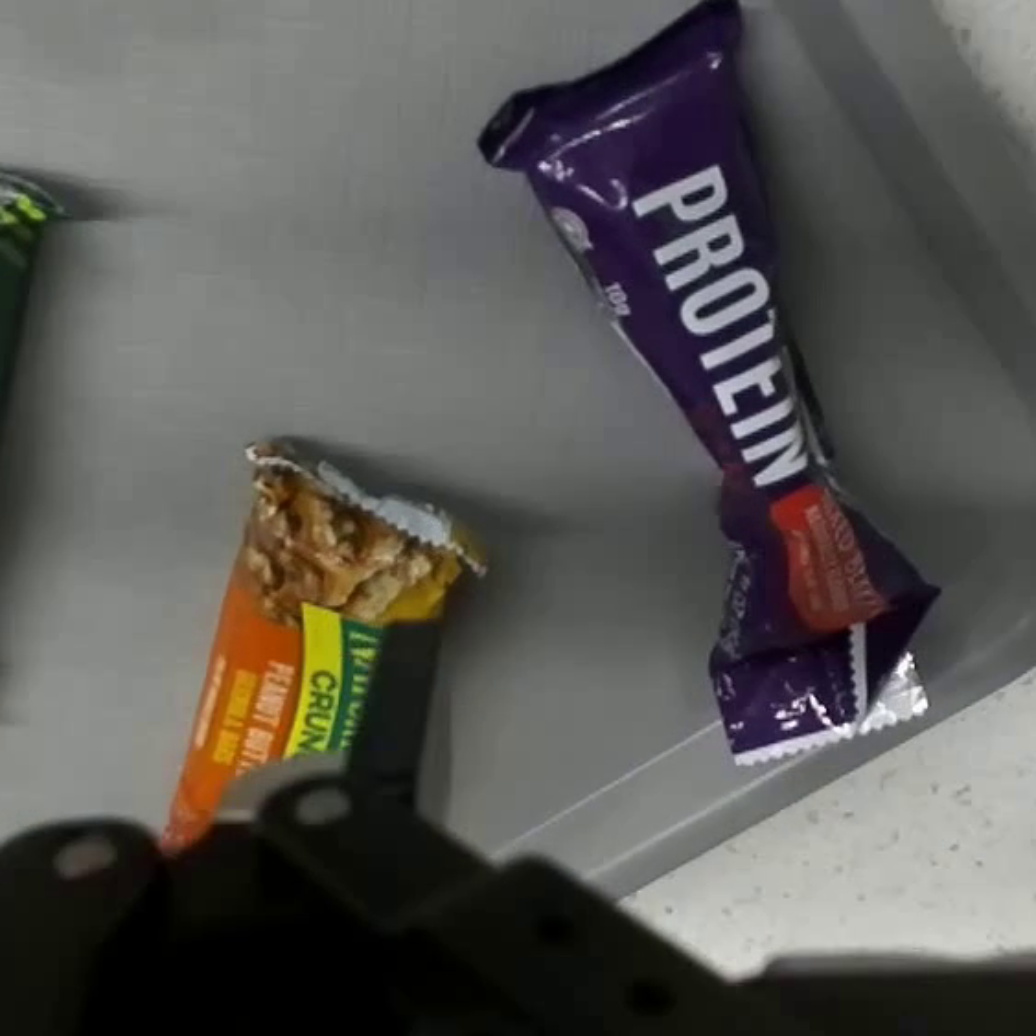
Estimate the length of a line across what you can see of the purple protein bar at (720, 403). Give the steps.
Actual size: about 14.0 cm
Edges: (607, 69), (834, 740)
Apparent size = sqrt((834 - 607)^2 + (740 - 69)^2) = 708 px
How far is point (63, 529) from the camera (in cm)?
28.2
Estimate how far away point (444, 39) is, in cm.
23.6
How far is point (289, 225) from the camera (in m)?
0.251
